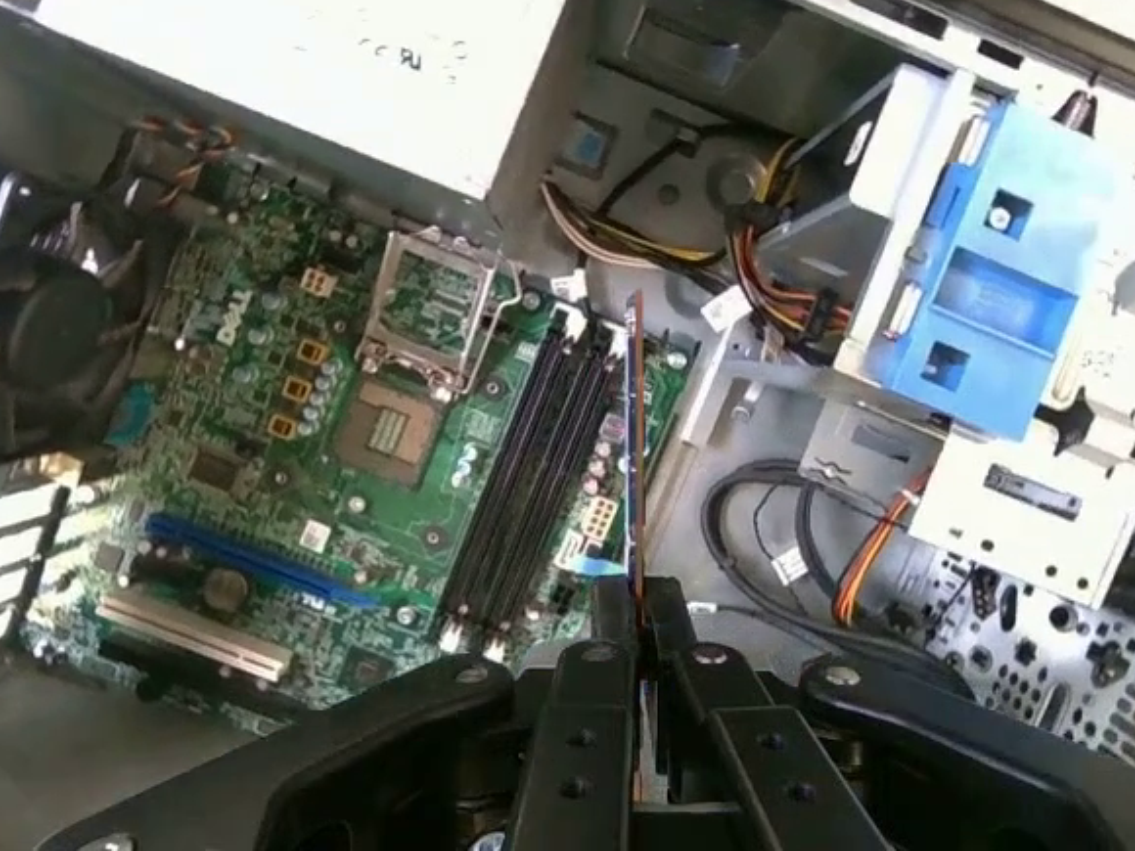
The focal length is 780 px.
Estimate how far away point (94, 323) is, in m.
0.270
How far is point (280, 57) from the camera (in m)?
0.206
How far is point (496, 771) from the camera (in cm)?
10.4
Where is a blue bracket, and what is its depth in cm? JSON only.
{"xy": [1008, 235], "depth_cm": 20.7}
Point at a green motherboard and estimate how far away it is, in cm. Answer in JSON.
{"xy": [321, 464], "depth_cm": 35.4}
